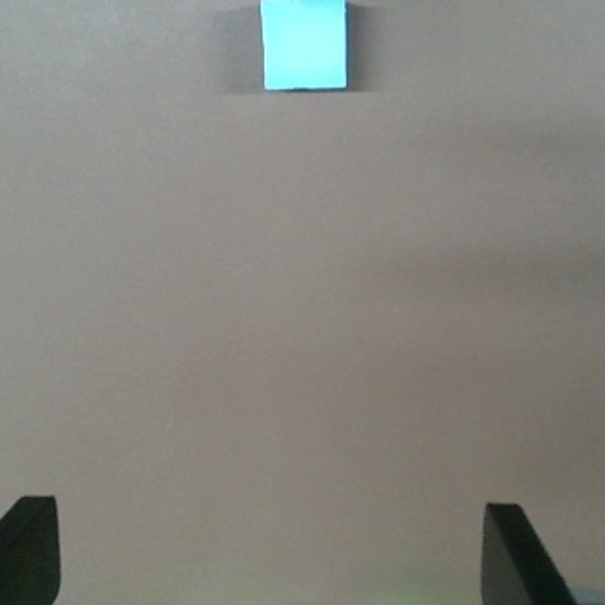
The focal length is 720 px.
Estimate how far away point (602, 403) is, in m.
0.636
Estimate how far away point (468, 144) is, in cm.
57.4
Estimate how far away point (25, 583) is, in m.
0.134
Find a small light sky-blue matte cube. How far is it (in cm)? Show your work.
Position in the image: (304, 30)
Endpoints: (264, 44), (345, 42)
Size in the image = √((345 − 264)² + (44 − 42)²) = 81 px
Actual size ≈ 5.7 cm
Distance from the camera = focal length × actual size ÷ size in the image = 720 × 5.7 ÷ 81 = 50.7 cm
